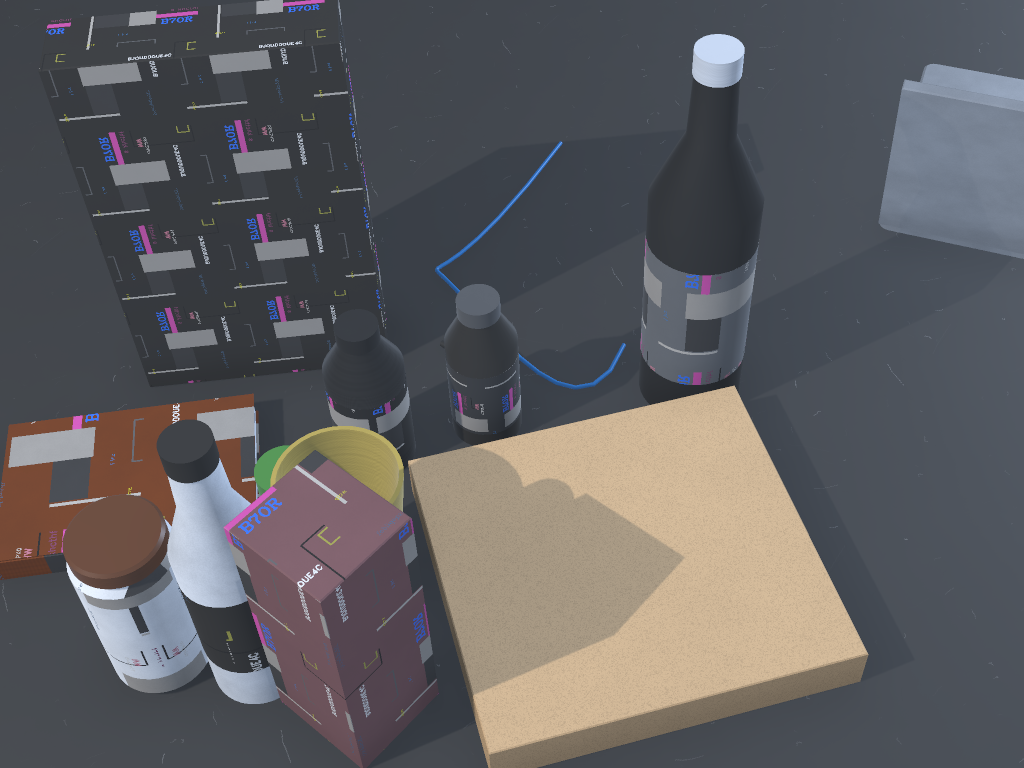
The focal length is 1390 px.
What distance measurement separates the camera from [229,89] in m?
0.875

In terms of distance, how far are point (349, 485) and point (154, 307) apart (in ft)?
1.050

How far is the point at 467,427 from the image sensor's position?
1.010 m

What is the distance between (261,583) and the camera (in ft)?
2.502

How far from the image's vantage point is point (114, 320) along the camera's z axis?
112.1cm

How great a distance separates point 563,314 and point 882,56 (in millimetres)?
449

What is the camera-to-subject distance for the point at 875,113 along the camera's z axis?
1258 mm

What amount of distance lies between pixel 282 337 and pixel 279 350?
1.4 centimetres

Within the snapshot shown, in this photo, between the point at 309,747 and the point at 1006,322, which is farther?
the point at 1006,322

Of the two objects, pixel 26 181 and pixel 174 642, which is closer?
pixel 174 642

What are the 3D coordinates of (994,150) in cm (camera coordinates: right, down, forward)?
(34.5, -16.7, 99.7)

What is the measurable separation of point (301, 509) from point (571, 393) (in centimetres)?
34.5

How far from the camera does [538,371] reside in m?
1.064

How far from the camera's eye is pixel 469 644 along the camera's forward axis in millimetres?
874

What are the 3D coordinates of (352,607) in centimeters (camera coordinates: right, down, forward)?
(-8.5, 11.9, 74.3)

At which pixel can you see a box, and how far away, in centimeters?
(337, 605), 72.9 centimeters

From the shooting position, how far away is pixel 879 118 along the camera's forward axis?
1254mm

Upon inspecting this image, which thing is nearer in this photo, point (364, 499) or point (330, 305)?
point (364, 499)
